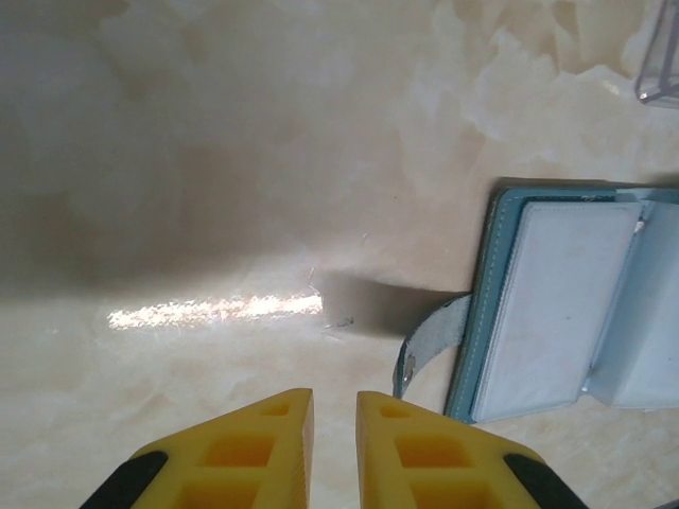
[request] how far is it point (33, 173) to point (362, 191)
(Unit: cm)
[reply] 8.5 cm
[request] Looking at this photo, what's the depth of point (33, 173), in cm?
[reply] 9.7 cm
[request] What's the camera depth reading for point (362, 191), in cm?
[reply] 12.8 cm
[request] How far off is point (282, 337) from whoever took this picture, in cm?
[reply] 13.7 cm
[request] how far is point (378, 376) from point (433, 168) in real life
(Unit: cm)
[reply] 7.9 cm
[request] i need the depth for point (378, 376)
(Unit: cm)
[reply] 15.8 cm
